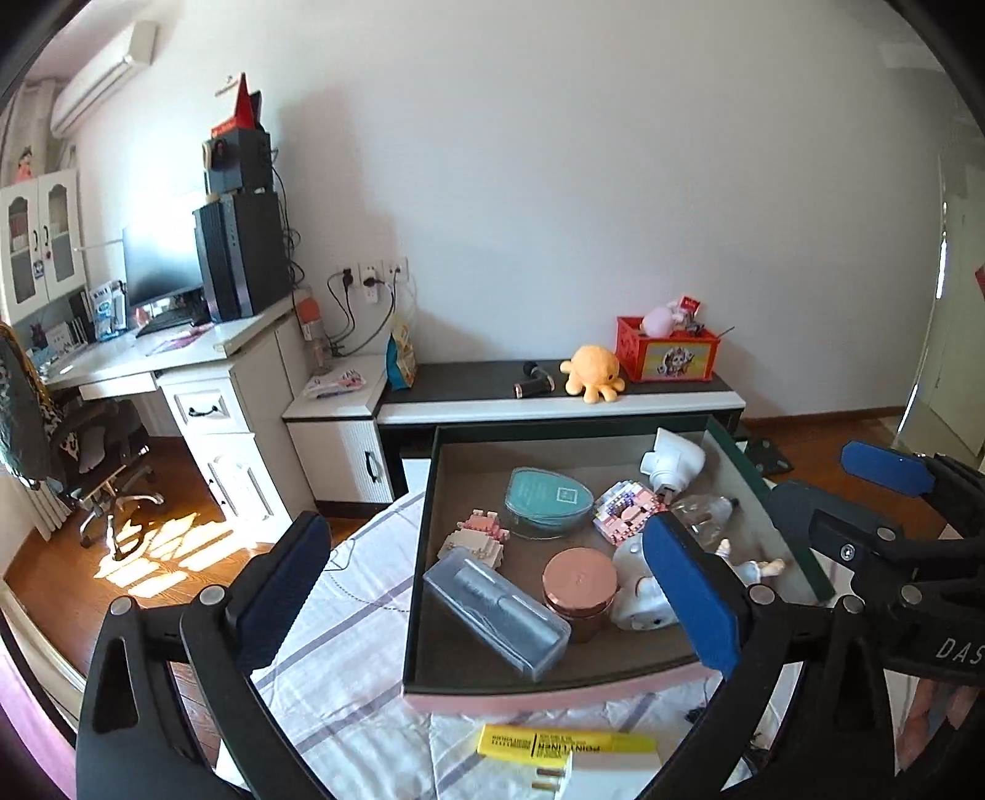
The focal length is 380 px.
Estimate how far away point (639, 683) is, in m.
0.151
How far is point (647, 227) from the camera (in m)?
1.122
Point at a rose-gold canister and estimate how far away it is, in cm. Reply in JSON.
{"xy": [580, 591], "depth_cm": 19.3}
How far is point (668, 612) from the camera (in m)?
0.185
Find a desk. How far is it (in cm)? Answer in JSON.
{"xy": [185, 351], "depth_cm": 74.1}
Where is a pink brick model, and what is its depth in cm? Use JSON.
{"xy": [622, 511], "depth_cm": 27.2}
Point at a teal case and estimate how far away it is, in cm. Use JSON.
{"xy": [548, 502], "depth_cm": 28.1}
